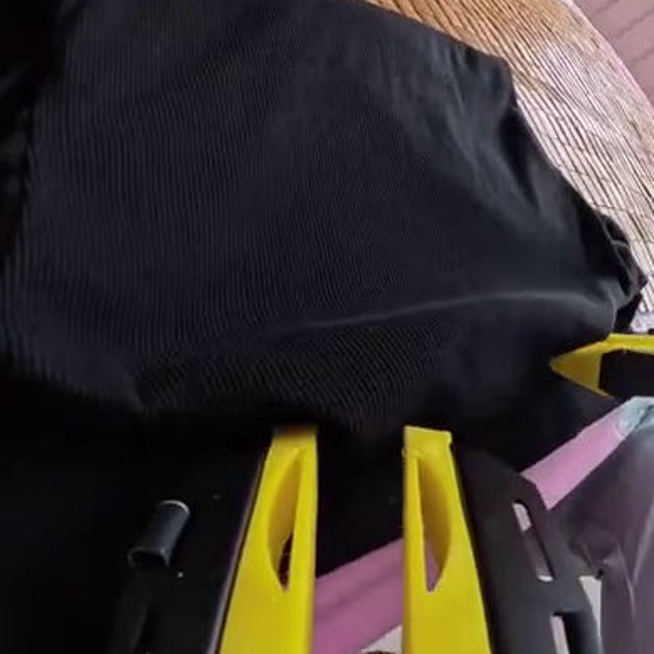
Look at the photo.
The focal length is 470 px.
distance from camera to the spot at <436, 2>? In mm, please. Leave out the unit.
546
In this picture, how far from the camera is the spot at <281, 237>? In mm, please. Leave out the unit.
212
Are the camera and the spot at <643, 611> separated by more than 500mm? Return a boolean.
False
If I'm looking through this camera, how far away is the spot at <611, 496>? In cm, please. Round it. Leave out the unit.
40
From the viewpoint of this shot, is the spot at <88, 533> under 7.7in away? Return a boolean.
True
